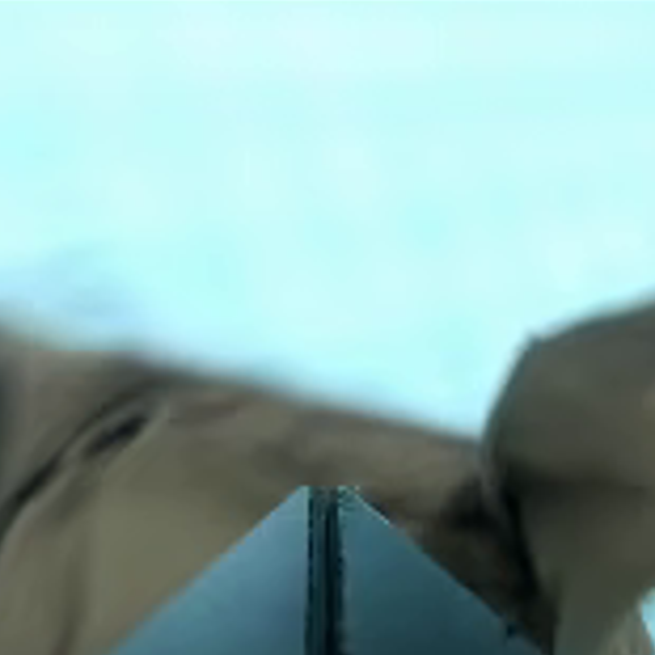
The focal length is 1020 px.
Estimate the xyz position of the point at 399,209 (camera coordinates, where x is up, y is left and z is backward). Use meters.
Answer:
(0.071, -0.043, -0.613)

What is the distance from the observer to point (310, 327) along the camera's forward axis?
1.809ft

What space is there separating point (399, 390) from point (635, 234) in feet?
0.897

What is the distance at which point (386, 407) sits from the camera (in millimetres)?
568

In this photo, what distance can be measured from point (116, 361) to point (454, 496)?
0.699ft

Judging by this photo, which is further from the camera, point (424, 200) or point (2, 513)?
point (424, 200)

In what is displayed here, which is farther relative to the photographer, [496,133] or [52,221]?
[496,133]

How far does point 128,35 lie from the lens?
527mm

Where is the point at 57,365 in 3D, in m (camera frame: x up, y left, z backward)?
(-0.017, 0.121, -0.455)

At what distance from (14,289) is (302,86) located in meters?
0.219

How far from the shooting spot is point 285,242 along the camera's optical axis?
0.555 metres

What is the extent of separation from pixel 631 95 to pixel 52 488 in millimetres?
559

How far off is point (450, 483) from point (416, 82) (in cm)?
25.5

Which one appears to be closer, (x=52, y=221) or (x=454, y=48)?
(x=52, y=221)

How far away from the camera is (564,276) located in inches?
27.28

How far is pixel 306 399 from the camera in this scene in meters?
0.536

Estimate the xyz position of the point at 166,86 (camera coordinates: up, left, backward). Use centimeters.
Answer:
(12.5, 8.3, -53.4)

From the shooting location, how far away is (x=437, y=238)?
62.6 cm

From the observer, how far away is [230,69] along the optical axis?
56.2 centimetres

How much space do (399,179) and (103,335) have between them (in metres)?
0.226

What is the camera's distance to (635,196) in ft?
2.499
